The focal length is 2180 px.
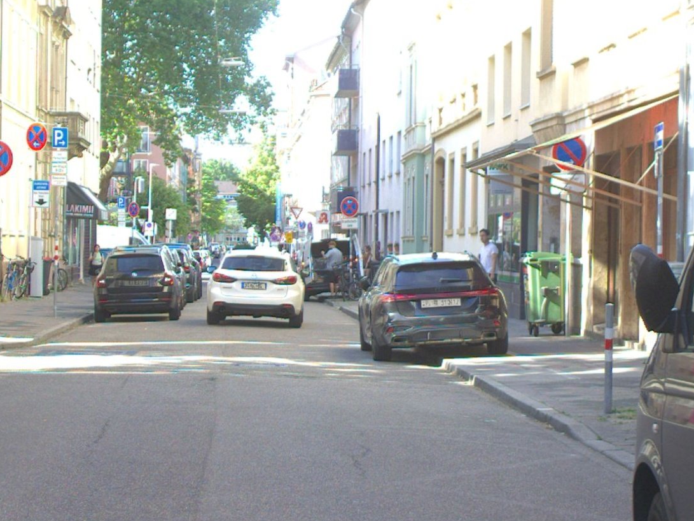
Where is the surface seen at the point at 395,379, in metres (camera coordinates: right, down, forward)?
(0.57, 1.38, 25.44)

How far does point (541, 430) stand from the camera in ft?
61.9

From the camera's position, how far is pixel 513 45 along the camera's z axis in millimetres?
47491

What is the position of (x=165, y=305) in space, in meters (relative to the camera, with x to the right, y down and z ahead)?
(-3.71, 0.91, 44.37)

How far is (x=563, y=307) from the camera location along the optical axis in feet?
115

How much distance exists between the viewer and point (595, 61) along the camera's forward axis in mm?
36230

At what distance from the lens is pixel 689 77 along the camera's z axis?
92.5 feet

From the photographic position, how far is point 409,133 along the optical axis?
80.2 m

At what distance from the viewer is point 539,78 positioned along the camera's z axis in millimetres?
42781

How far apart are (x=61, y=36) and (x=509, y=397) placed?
1753 inches

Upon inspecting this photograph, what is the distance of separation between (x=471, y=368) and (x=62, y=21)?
39583 mm

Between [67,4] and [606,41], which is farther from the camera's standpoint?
[67,4]

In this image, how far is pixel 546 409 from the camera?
20649mm

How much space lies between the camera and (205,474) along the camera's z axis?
561 inches

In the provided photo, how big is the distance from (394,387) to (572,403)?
3.39 m

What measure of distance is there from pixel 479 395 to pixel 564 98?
1637 cm

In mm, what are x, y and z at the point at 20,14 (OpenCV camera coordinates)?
(-8217, -6116, 54573)

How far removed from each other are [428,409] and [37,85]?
3975 centimetres

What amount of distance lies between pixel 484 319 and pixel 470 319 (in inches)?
7.9
